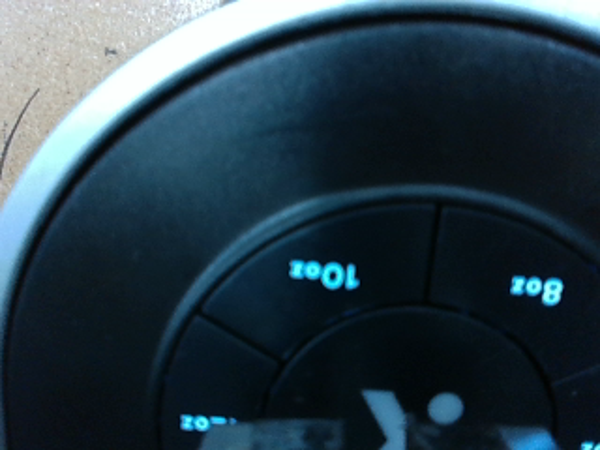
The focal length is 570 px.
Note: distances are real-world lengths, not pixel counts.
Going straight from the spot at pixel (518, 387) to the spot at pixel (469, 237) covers 2.2 cm.
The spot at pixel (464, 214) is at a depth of 6.9 cm.
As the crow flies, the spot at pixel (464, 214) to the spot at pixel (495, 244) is 0.5 cm.
